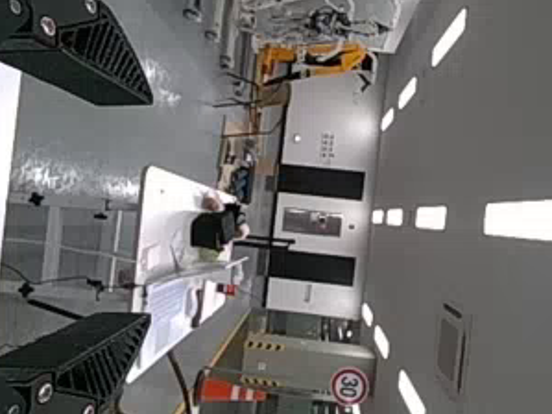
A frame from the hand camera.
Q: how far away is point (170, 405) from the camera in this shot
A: About 3.96 m.
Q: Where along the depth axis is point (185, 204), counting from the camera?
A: About 1.44 m.
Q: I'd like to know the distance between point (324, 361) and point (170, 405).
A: About 3.80 m.
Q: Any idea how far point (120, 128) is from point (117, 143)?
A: About 0.11 m.
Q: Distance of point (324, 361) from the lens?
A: About 7.14 m.
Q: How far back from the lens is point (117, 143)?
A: About 2.40 m.
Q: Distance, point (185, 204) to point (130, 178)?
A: About 1.31 m.
